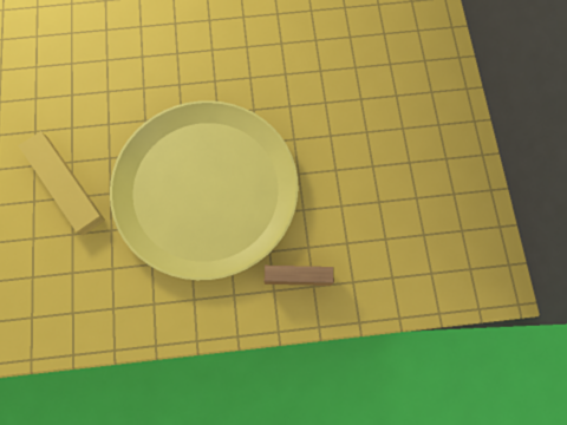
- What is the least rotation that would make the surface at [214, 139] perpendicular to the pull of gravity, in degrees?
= 0
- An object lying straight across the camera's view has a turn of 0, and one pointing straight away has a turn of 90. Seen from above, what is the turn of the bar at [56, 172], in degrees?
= 52
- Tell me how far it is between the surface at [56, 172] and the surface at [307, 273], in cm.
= 31.0
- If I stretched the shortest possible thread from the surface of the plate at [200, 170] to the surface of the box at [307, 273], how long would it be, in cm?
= 0.8
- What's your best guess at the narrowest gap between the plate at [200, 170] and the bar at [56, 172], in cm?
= 1.4
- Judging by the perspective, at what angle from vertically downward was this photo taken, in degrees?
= 15
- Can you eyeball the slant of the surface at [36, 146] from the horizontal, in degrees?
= 0
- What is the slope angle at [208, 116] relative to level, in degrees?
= 34
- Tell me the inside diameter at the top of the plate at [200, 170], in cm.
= 21.0
